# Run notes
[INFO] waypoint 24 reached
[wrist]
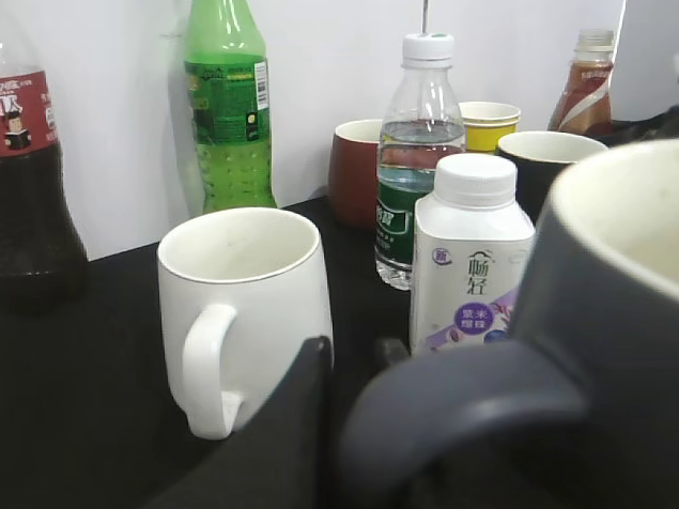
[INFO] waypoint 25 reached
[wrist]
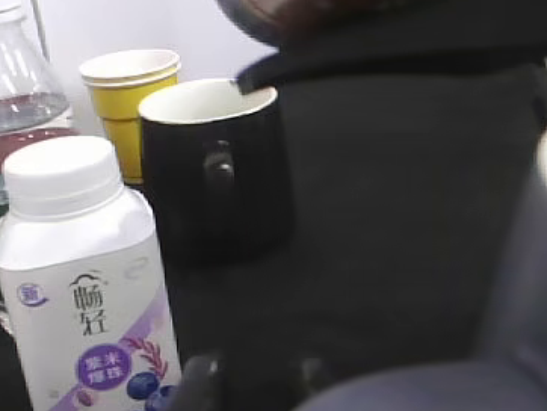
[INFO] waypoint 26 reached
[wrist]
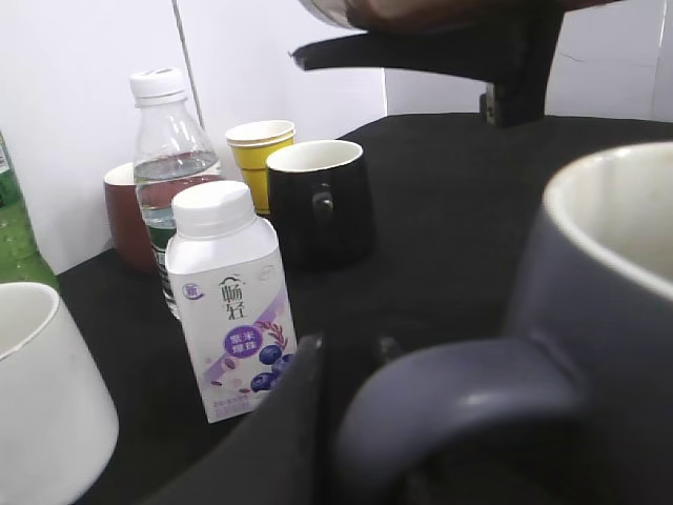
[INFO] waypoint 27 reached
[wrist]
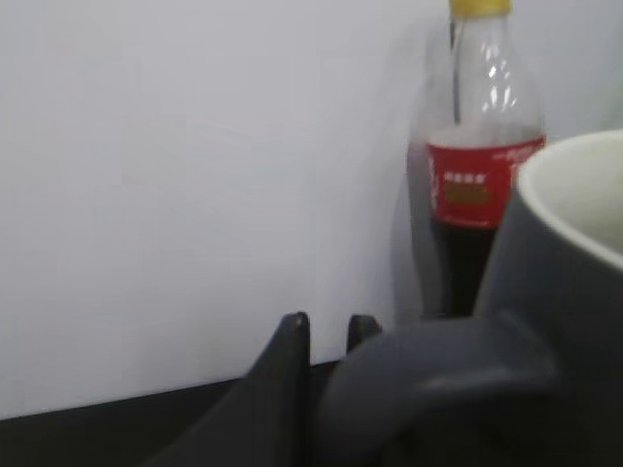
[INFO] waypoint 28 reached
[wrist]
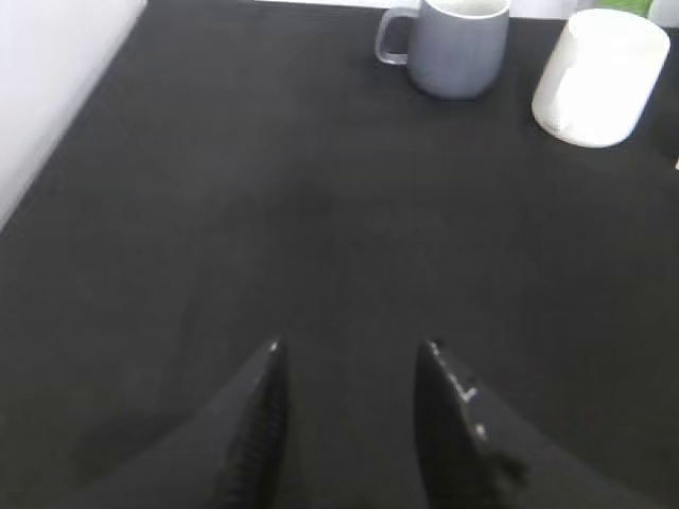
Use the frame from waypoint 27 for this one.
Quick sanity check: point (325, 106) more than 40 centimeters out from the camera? no
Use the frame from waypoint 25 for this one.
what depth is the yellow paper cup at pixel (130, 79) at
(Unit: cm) 49.6
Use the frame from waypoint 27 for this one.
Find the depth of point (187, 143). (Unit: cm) 29.0
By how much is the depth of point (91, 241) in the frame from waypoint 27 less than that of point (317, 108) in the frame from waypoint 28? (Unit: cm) 17.5
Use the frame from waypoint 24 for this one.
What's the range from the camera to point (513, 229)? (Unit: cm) 25.0
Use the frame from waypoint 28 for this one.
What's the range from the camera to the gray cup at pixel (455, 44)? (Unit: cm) 45.8
